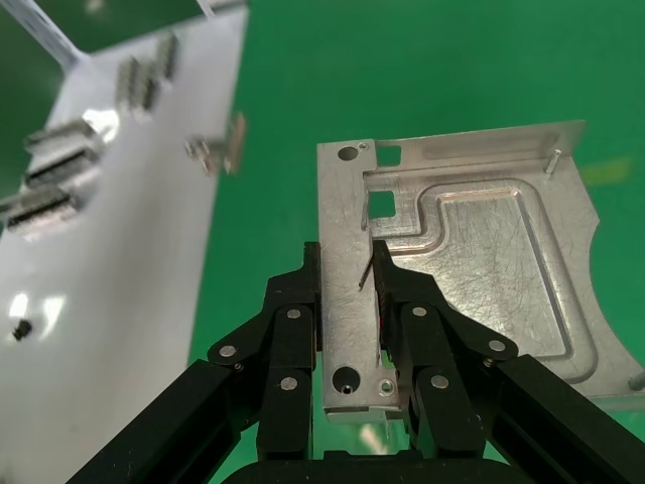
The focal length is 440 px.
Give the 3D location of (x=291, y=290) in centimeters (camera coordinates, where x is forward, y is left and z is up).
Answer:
(13.4, 0.9, -1.5)

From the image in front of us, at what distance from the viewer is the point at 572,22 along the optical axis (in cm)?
39.4

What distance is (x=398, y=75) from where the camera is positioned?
0.429 m

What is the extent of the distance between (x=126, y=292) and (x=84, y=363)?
72mm

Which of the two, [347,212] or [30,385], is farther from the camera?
[30,385]

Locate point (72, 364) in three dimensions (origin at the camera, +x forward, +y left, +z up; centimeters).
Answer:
(39.3, 22.9, -11.2)

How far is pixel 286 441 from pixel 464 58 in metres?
0.416

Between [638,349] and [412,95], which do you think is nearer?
[638,349]

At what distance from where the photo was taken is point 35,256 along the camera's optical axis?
47.5 centimetres

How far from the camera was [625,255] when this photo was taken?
0.954 ft

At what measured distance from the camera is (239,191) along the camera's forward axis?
16.67 inches

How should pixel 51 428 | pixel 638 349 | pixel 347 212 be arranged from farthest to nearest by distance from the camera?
1. pixel 51 428
2. pixel 638 349
3. pixel 347 212

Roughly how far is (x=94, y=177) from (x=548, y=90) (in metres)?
0.479

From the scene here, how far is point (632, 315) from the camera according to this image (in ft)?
0.896

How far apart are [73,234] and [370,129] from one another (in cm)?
33.7

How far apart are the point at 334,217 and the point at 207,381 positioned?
93 mm

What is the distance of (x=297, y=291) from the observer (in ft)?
0.439

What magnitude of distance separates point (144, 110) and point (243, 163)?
0.187 metres

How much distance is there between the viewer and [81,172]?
0.518 meters

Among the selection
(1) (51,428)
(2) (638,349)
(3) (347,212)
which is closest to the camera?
(3) (347,212)

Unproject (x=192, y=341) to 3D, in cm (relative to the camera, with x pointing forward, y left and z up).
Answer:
(36.2, 10.8, -8.3)

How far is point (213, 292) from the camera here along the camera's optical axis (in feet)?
1.242

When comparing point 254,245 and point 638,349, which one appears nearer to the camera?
point 638,349
